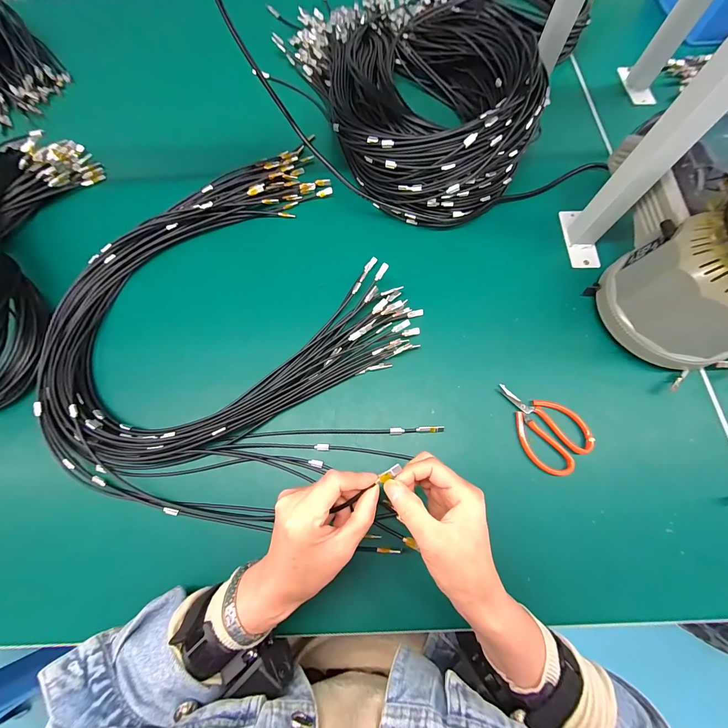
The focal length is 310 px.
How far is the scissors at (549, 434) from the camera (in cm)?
36.0
